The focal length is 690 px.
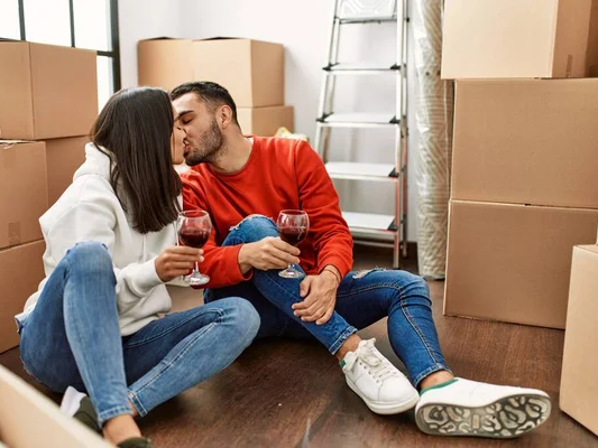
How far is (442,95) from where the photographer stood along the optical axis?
324 cm

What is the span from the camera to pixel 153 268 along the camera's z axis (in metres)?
1.62

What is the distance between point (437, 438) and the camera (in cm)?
171

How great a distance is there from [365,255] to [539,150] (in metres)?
1.41

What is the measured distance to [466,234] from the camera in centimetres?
261

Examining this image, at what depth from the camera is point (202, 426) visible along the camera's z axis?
176 cm

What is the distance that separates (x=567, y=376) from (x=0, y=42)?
202cm

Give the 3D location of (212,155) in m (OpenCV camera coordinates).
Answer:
(-0.27, -0.21, 2.15)

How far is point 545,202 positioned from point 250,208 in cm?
109

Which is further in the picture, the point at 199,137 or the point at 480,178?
the point at 480,178

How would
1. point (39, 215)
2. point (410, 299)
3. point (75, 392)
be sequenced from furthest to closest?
point (39, 215) > point (410, 299) > point (75, 392)

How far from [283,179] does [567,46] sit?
1156 mm

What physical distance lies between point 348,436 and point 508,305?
112 cm

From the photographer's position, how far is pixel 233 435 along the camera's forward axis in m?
1.72

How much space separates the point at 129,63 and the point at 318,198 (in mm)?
1984

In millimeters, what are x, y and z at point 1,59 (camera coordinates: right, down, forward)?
(-986, -545, 2280)

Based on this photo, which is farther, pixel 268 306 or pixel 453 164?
pixel 453 164

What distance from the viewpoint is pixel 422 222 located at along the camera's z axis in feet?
11.0

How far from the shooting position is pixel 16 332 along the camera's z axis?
2.31 metres

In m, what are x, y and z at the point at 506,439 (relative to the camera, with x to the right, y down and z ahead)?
(0.51, 0.53, 1.70)

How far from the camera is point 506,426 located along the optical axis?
1656mm

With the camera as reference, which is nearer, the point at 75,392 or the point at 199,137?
the point at 75,392

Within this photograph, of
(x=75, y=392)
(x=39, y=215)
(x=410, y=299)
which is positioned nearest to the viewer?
(x=75, y=392)
